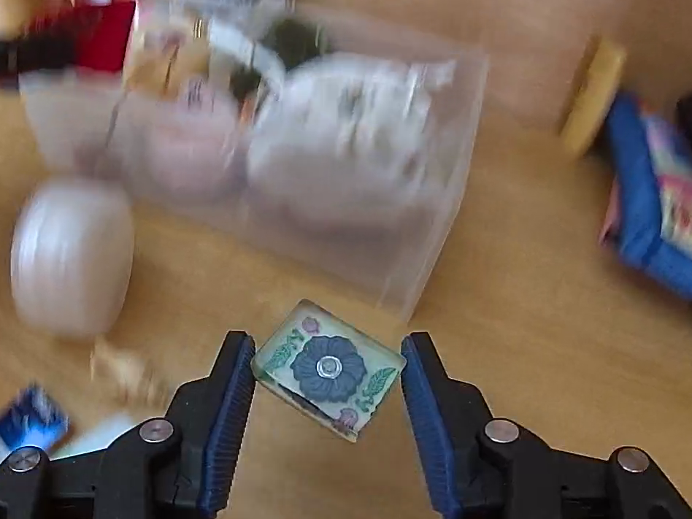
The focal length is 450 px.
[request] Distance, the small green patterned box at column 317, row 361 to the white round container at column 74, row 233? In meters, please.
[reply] 0.105 meters
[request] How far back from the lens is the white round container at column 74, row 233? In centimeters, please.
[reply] 14.9 centimeters
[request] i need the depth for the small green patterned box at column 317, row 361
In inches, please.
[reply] 4.2 inches
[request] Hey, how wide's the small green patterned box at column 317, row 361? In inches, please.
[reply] 1.2 inches
